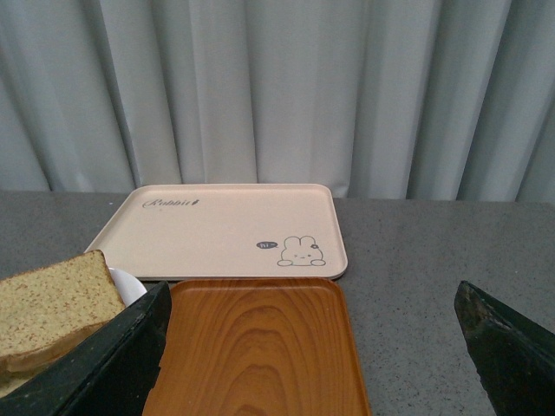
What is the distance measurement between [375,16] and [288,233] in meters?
0.36

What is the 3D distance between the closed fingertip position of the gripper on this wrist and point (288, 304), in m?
0.33

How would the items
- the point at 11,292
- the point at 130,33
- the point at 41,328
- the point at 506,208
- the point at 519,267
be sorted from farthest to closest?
1. the point at 506,208
2. the point at 130,33
3. the point at 519,267
4. the point at 11,292
5. the point at 41,328

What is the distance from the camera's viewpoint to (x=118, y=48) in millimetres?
524

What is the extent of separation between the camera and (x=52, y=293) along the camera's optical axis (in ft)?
1.16

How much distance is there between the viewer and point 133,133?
1.974ft

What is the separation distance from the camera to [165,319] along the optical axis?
9.5cm

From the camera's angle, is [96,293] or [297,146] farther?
[297,146]

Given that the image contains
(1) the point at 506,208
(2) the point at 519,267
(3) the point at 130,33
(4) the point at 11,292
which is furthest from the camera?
(1) the point at 506,208

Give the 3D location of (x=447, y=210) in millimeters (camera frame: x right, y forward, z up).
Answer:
(302, 613, 3)

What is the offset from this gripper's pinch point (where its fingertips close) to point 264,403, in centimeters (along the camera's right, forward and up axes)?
(-2.0, 21.6, -15.4)

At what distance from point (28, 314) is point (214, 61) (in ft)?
1.37

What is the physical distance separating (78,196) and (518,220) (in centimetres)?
80.5

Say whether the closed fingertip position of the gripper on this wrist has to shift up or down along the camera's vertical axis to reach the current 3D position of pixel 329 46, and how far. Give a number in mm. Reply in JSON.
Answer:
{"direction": "up", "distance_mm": 280}

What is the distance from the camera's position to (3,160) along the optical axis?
66.8 centimetres

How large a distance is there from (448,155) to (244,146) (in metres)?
0.37

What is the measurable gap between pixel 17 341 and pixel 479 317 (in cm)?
37.5

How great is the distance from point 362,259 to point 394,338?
0.14 m

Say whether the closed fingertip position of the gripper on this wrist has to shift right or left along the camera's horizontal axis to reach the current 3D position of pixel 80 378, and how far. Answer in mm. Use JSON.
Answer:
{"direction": "left", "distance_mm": 45}

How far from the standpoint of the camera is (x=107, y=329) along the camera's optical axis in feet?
0.25

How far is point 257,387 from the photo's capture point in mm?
330

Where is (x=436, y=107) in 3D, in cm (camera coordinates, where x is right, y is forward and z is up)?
(27.7, 59.9, 18.2)

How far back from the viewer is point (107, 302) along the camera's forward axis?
0.35 metres

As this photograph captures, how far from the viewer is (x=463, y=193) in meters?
0.68

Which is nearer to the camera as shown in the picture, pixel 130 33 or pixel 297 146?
pixel 130 33

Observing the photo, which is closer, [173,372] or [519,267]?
[173,372]

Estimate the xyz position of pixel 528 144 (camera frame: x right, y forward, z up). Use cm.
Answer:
(43.7, 59.6, 11.8)
